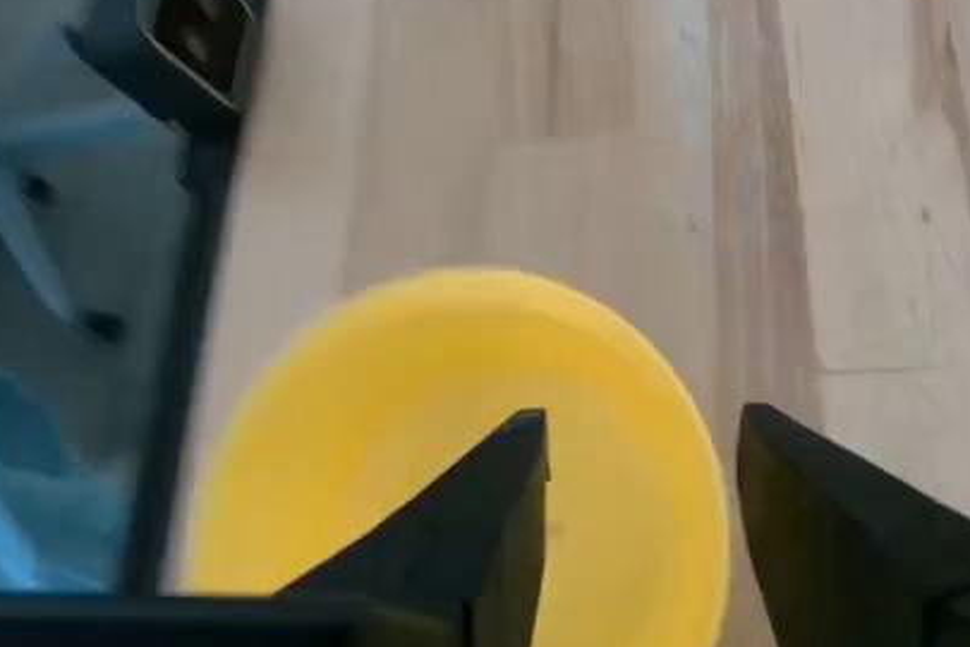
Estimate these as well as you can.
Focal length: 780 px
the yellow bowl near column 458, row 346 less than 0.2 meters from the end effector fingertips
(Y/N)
Y

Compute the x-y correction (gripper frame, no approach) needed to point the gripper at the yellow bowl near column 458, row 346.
left 0.037 meters; down 0.022 meters

